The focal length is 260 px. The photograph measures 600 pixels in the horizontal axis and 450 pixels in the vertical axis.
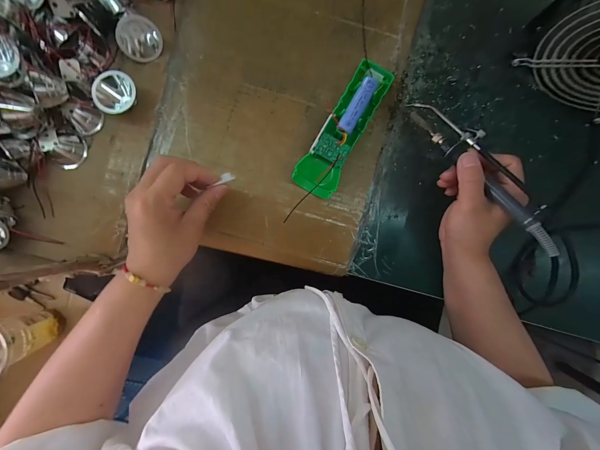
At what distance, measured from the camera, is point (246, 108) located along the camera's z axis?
12.36 inches

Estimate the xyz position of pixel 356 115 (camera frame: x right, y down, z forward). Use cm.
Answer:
(6.0, -11.8, 28.4)

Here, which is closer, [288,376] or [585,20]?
[288,376]

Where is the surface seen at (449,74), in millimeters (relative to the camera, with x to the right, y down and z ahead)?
(177, -178, 313)

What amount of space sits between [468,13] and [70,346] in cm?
52.3

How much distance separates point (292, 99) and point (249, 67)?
0.062 m

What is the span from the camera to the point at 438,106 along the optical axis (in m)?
0.319

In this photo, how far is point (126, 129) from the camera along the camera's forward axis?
30.1 centimetres

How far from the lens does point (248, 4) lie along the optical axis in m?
0.305

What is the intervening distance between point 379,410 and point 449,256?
0.641 feet

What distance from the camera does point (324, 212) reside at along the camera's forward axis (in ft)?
1.061

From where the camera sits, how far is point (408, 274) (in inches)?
14.25

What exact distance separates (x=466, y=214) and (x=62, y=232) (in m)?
0.433

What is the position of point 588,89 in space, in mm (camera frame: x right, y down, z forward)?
(287, -136, 263)

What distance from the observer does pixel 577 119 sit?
0.290 m

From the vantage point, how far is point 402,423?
0.171 m

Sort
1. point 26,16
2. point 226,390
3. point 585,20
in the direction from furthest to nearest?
point 26,16 > point 585,20 > point 226,390

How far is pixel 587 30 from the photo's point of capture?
0.228 m

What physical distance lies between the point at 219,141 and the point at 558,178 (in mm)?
397

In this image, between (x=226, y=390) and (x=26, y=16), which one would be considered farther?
(x=26, y=16)

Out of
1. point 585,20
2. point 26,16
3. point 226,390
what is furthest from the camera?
point 26,16

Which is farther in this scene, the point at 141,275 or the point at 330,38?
the point at 330,38

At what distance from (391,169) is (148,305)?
298mm
